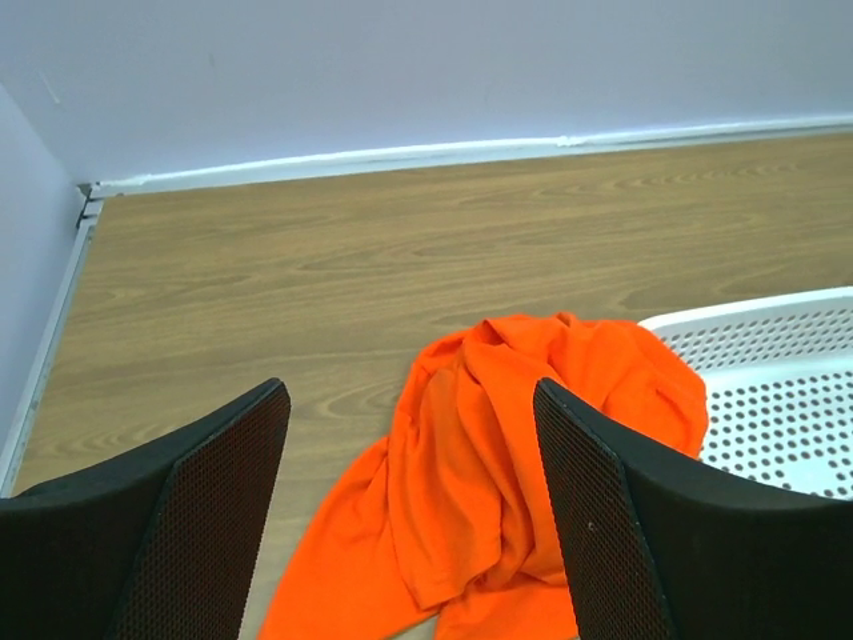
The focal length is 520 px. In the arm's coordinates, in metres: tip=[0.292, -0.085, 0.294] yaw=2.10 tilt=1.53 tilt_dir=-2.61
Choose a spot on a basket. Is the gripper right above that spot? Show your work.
Basket: at (771, 359)
Going straight down, the gripper lands at: (421, 577)
Offset right in the picture ≈ 0.314 m
Offset up in the picture ≈ 0.178 m
Picture right, in the arm's axes = (cos(yaw), sin(yaw)) = (cos(2.10), sin(2.10)) = (-0.505, 0.863)
Picture up, in the arm's axes = (-sin(yaw), cos(yaw)) = (-0.863, -0.505)
Move = offset right × picture right + offset up × picture up = 0.314 × (-0.505, 0.863) + 0.178 × (-0.863, -0.505) = (-0.312, 0.181) m
Goal = tip + move = (0.292, -0.085) + (-0.312, 0.181) = (-0.020, 0.096) m
Distance to move = √((-0.312)² + 0.181²) = 0.361 m
Lined up (within 0.02 m)? 0.361 ≥ 0.02, so no
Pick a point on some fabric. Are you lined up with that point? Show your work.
Fabric: at (436, 526)
Going straight down, the gripper lands at: (421, 577)
Offset right in the picture ≈ 0.011 m
Offset up in the picture ≈ 0.032 m
Picture right, in the arm's axes = (cos(yaw), sin(yaw)) = (cos(2.10), sin(2.10)) = (-0.505, 0.863)
Picture up, in the arm's axes = (-sin(yaw), cos(yaw)) = (-0.863, -0.505)
Move = offset right × picture right + offset up × picture up = 0.011 × (-0.505, 0.863) + 0.032 × (-0.863, -0.505) = (-0.033, -0.007) m
Goal = tip + move = (0.292, -0.085) + (-0.033, -0.007) = (0.259, -0.092) m
Distance to move = √((-0.033)² + (-0.007)²) = 0.034 m
Lined up (within 0.02 m)? 0.034 ≥ 0.02, so no
